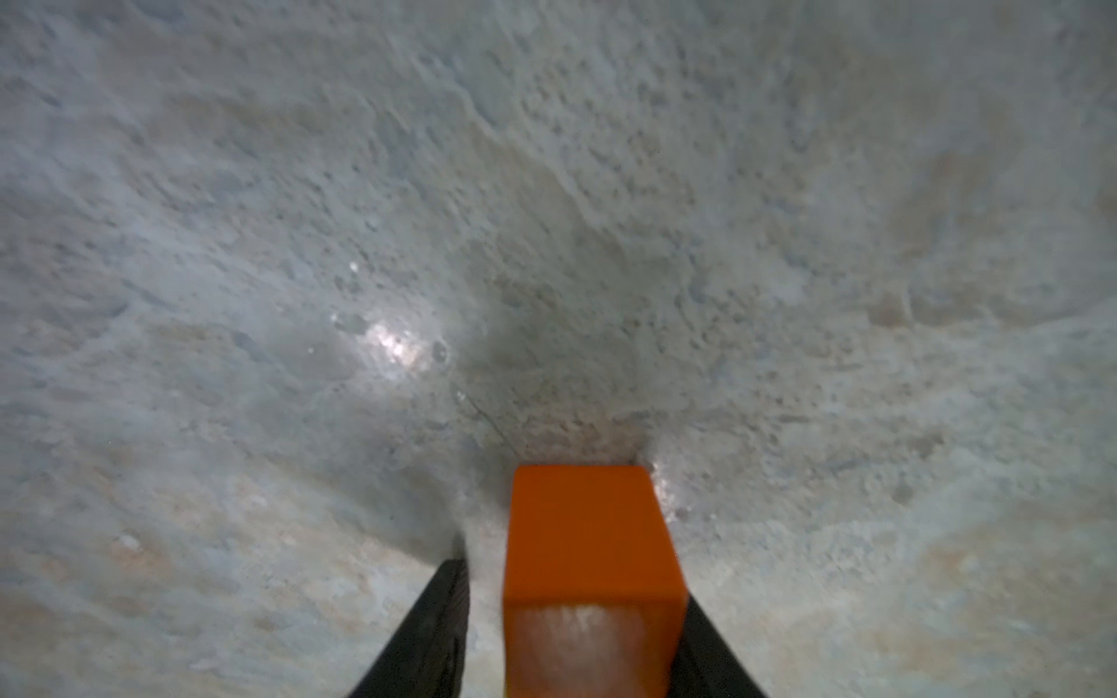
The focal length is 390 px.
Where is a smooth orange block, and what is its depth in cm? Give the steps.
Location: (595, 587)
Opposite edges: (504, 581), (684, 581)
Span in pixels = 684 - 504 = 180 px
Physical span: about 2.9 cm
Distance from the camera = focal length * physical span / span in pixels = 390 * 2.9 / 180 = 6.3 cm
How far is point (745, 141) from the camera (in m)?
0.061
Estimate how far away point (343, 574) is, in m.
0.097
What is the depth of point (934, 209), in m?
0.066
